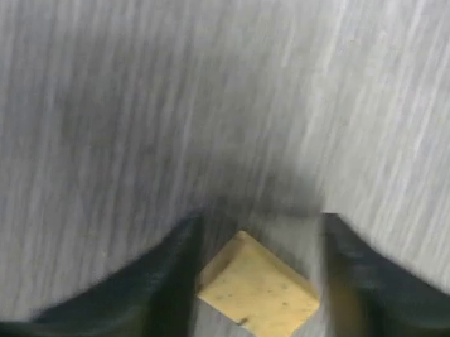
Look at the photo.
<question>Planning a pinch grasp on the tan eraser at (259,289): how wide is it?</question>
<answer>22 millimeters</answer>
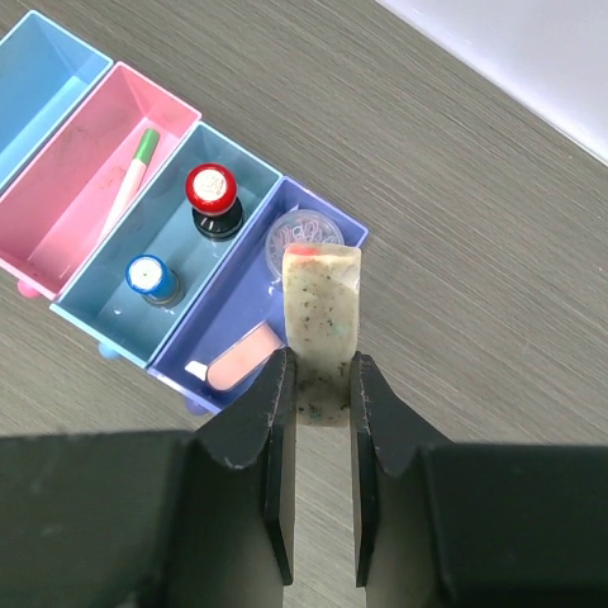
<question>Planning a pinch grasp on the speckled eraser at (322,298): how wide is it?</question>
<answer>19 millimeters</answer>
